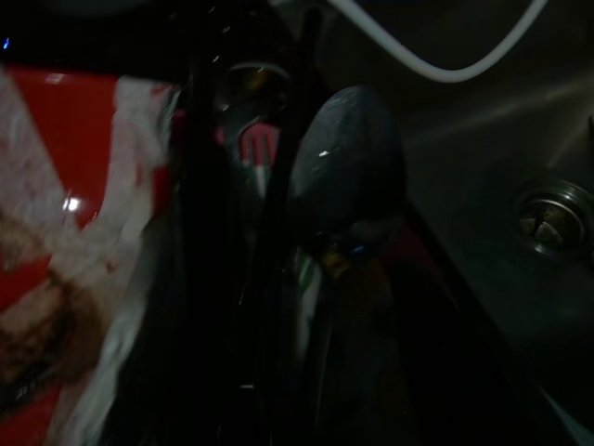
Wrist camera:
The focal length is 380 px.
Report the depth value at the spoon near (343, 167).
=> 96 millimetres
What's the distance to the spot at (527, 241) from the camera position?
=> 394 millimetres
Determine whether the spot at (65, 162) or the spot at (358, 119) is closer to the camera.
=> the spot at (358, 119)
camera to the spot at (471, 189) distance pls
=> 417 millimetres
Using depth, how far is the spot at (539, 214) from the spoon near (343, 167)?
=> 397 millimetres
How far back from the lens is the spot at (38, 111)?
=> 132 millimetres
